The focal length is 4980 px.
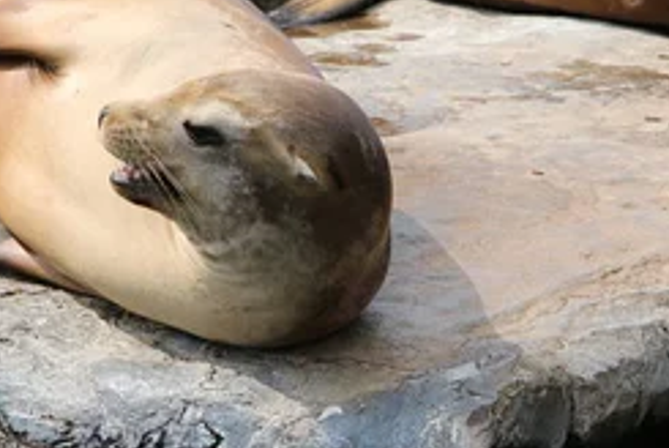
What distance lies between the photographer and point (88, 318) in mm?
8548

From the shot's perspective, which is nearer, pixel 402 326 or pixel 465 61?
pixel 402 326

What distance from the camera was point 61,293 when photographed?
8734 millimetres

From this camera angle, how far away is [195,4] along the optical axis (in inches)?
367

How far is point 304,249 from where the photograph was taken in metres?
7.81

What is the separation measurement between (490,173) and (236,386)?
5.39 ft

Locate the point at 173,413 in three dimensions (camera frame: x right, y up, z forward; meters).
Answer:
(-0.26, -0.30, 8.01)

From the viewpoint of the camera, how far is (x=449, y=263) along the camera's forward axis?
8733mm

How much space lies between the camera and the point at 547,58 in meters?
11.9

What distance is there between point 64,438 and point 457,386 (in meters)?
0.70

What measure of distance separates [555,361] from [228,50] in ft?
3.41

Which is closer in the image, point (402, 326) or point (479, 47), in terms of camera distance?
point (402, 326)

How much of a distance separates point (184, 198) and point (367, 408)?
44 cm

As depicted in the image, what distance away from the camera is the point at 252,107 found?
7.74 meters

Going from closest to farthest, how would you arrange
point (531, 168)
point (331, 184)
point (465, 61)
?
1. point (331, 184)
2. point (531, 168)
3. point (465, 61)

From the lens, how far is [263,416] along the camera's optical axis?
7.93m

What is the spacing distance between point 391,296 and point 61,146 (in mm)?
671

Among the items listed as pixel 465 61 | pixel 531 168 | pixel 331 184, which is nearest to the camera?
pixel 331 184

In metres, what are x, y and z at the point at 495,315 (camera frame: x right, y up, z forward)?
(0.27, -0.15, 8.31)

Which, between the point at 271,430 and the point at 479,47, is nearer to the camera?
the point at 271,430

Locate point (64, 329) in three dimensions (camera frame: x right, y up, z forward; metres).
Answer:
(-0.46, -0.18, 8.49)

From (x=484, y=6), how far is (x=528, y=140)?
10.5 ft

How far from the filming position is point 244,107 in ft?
25.4
